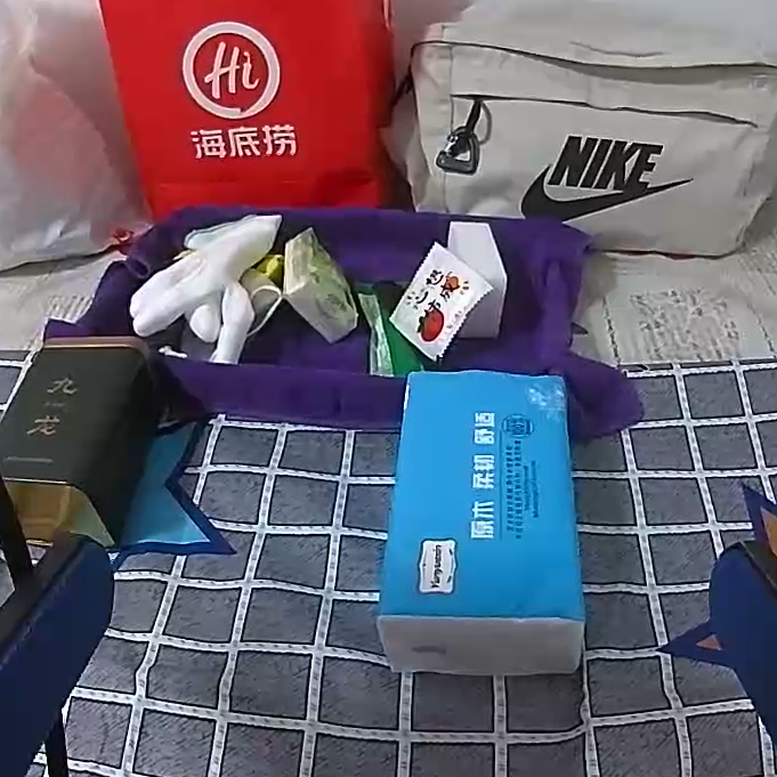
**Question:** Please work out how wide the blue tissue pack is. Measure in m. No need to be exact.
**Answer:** 0.09 metres

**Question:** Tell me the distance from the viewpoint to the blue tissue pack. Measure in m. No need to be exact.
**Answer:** 0.29 metres

